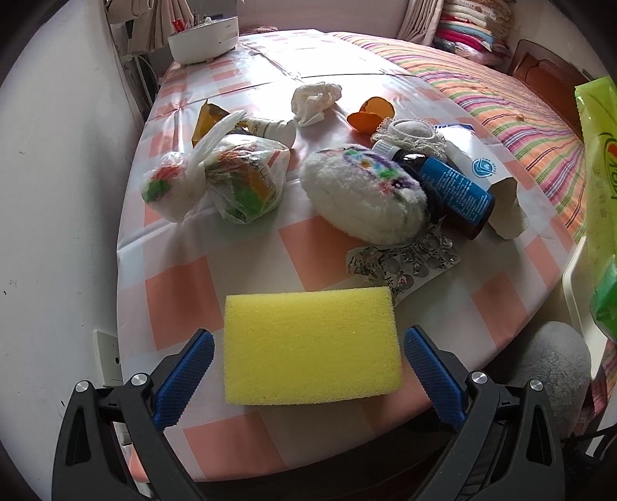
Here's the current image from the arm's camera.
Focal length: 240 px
Give the depth of the sponge at [312, 349] relative to the camera. (in inches) A rough figure will do.
Answer: 4 in
Which is more close to camera, the spot at pixel [203, 414] or the spot at pixel [494, 323]?
Answer: the spot at pixel [203, 414]
Find the distance between the spot at pixel [274, 372] and the camera. (in inches) A rough figure will do.
Answer: 4 in
